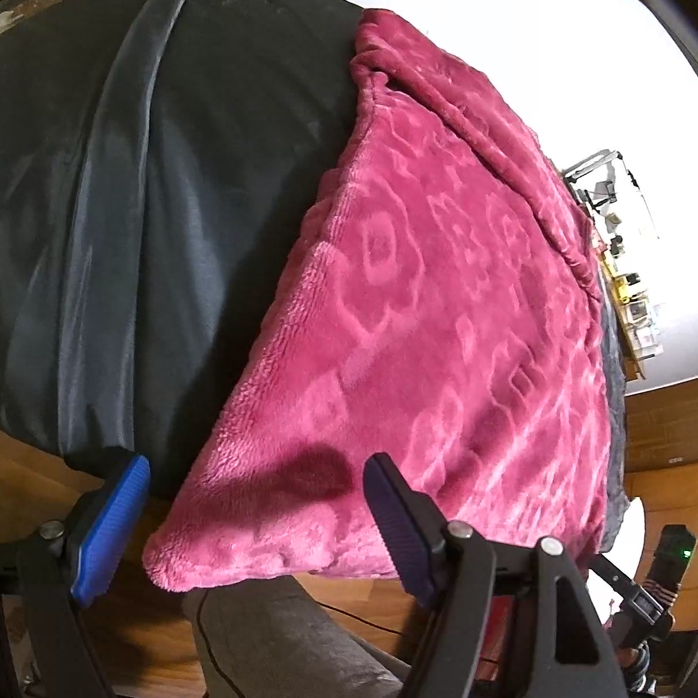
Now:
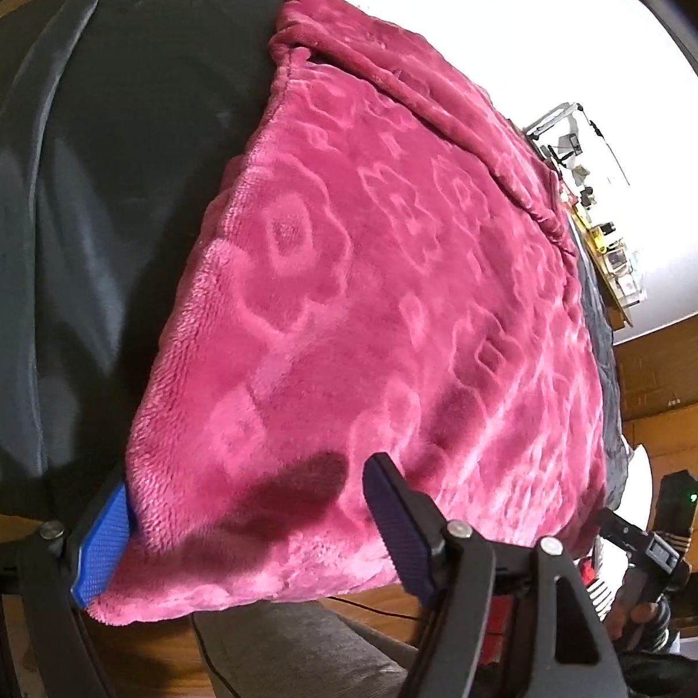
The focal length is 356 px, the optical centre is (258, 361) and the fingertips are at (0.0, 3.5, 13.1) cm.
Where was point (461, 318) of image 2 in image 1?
[499, 344]
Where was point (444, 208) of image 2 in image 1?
[493, 243]
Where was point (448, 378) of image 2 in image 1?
[486, 396]
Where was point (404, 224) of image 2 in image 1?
[463, 253]
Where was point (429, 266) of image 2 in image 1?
[480, 294]
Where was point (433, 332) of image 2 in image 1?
[478, 352]
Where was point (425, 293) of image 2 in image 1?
[476, 317]
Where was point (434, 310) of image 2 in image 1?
[481, 333]
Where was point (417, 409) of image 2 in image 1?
[461, 417]
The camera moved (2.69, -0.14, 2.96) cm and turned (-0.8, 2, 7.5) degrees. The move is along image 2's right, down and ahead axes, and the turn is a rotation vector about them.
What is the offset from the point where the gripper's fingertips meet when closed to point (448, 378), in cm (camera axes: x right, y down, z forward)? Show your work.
Match in image 1: (486, 396)
Lens distortion: large, but it has little effect on this depth
Without the rotation = (486, 396) rotated by (0.8, -2, -7.5) degrees = (471, 362)
Disparity in x = 471 − 448 = 23 px
Pixels from centre = 471 − 258 = 213 px
Depth = (focal length × move right − pixels from centre × move ahead) / disparity = (356 × 2.69 − 213 × 2.96) / 23 = (957.64 − 630.48) / 23 = 327.16 / 23 = 14.2 cm
Right of the camera ≈ 8.4 cm
Down from the camera ≈ 0.8 cm
From the fingertips = (right, down, depth) − fingertips = (8.4, 0.8, 14.2) − (0.0, 3.5, 13.1) = (8.4, -2.7, 1.1) cm
Is that point where the fingertips would close? no
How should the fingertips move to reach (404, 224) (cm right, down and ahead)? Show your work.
Match in image 1: (463, 253)
Lens distortion: too large to triangulate
Depth ≈ 15.1 cm
Right of the camera ≈ 7.0 cm
Down from the camera ≈ -6.5 cm
From the fingertips = (right, down, depth) − fingertips = (7.0, -6.5, 15.1) − (0.0, 3.5, 13.1) = (7.0, -10.0, 2.0) cm
Is that point where the fingertips would close? no
